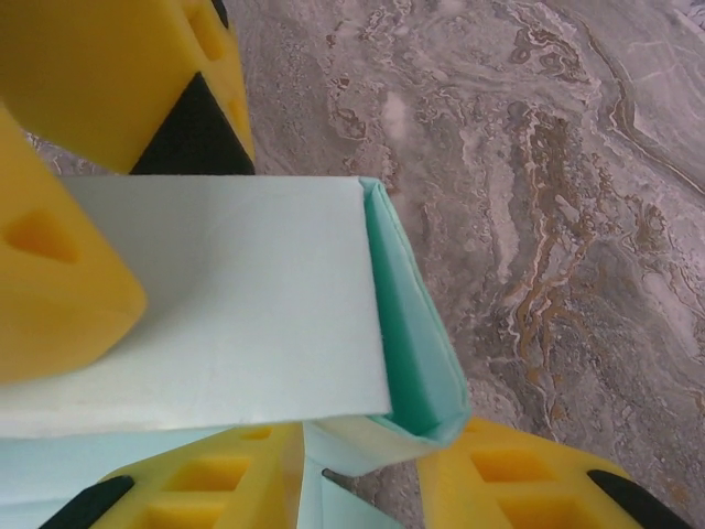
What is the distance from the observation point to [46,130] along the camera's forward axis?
0.081 m

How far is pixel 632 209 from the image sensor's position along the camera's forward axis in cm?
21.4

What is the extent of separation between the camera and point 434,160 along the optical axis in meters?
0.212

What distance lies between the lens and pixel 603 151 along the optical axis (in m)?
0.230

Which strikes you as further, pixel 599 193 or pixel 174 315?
pixel 599 193

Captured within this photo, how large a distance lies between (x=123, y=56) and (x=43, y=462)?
12.4 centimetres

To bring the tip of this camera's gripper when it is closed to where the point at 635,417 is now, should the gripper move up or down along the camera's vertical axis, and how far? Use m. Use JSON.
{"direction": "down", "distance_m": 0.023}

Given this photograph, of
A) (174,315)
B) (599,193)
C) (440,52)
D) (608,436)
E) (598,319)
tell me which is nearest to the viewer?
(174,315)

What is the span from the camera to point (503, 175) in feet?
0.698

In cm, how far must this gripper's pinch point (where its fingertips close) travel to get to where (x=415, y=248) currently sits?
10.6

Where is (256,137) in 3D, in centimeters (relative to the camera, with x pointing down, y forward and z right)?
(-6.1, 20.4, -4.6)

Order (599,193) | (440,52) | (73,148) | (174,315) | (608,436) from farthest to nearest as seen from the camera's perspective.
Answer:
(440,52) → (599,193) → (608,436) → (73,148) → (174,315)

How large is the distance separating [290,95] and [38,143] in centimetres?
11.5

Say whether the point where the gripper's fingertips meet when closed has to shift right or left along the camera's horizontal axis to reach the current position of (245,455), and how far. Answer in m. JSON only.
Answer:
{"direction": "left", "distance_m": 0.019}

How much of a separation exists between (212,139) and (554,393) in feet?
0.501

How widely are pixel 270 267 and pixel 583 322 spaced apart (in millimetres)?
164

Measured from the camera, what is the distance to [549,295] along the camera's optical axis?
18.4 centimetres

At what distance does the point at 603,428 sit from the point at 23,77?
0.199 metres

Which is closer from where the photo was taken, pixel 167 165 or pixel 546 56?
pixel 167 165

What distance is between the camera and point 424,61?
0.245 meters

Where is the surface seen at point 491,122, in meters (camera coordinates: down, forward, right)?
(-0.076, 0.229, 0.074)

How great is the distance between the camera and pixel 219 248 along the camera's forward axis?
0.060 meters

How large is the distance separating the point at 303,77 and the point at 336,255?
0.191 metres

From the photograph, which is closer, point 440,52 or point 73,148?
point 73,148

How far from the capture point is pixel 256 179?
0.068 m

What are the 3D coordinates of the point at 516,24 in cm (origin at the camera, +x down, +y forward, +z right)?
(-15.4, 27.4, 10.4)

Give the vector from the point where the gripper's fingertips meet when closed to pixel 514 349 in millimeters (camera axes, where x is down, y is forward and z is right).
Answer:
(-2, 78, 63)
